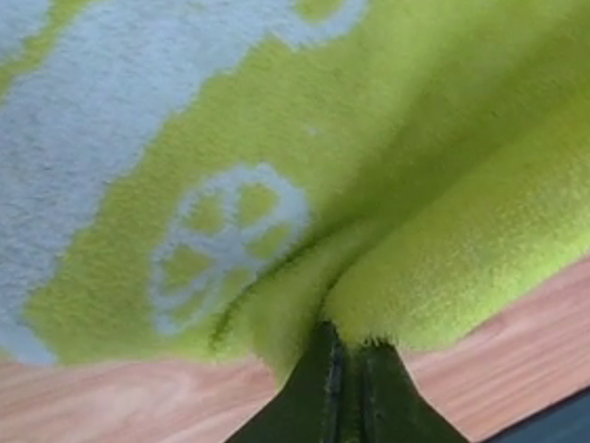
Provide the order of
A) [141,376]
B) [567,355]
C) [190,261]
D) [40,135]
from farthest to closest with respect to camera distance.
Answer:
1. [567,355]
2. [141,376]
3. [190,261]
4. [40,135]

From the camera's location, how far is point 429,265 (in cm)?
13.5

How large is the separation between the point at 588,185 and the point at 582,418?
0.608 feet

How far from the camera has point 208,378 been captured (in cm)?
17.9

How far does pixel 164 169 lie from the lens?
126 millimetres

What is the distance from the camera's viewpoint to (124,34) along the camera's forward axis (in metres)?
0.11

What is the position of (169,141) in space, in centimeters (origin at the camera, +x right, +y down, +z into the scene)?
(-1.9, -1.2, 12.4)

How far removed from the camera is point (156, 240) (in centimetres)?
13.0

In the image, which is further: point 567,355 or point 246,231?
point 567,355

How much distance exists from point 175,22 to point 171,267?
0.131 ft

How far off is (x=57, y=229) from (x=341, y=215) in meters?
0.05

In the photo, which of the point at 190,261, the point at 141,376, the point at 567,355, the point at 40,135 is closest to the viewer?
the point at 40,135

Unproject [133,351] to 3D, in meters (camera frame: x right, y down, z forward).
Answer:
(-0.027, 0.022, 0.140)

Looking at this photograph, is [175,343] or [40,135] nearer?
[40,135]

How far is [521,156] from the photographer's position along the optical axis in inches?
5.48

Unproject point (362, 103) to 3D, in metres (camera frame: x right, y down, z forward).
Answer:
(0.011, -0.020, 0.137)

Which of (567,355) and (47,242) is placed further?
(567,355)

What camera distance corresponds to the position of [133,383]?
167 mm

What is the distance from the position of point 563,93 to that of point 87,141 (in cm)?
8.2

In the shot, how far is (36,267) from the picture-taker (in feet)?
0.40

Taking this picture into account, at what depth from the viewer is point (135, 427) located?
17.5cm

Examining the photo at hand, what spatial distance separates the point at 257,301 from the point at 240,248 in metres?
0.01

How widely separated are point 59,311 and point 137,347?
0.058 ft
